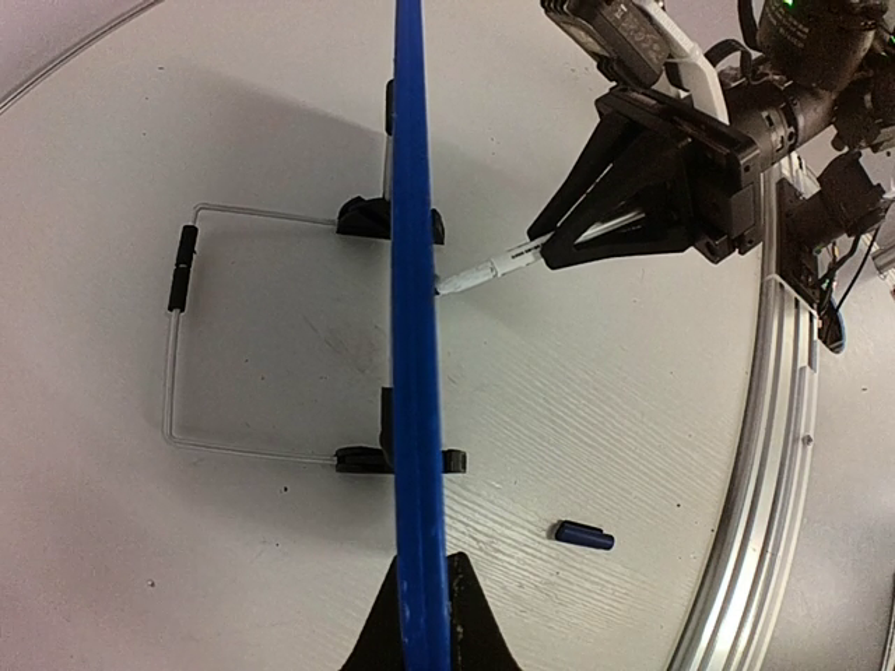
Horizontal and vertical move so the jaws point at the white marker located at 526,255 (inches)? Leave out the unit. Count left and up as positive. (-1.7, 0.8)
How far does the hand need to go straight ahead to be even with the white marker located at 526,255 (inches)? Leave out the unit. 6.2
